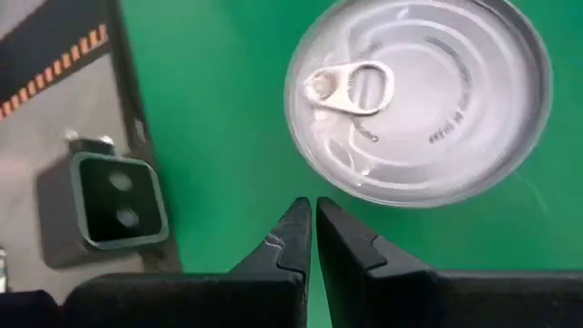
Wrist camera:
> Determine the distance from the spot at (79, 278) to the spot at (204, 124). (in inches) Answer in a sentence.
It's about 4.9 inches.
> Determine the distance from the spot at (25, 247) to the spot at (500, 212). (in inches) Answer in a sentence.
It's about 11.0 inches.
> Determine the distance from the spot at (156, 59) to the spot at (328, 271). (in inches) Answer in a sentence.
It's about 6.9 inches.
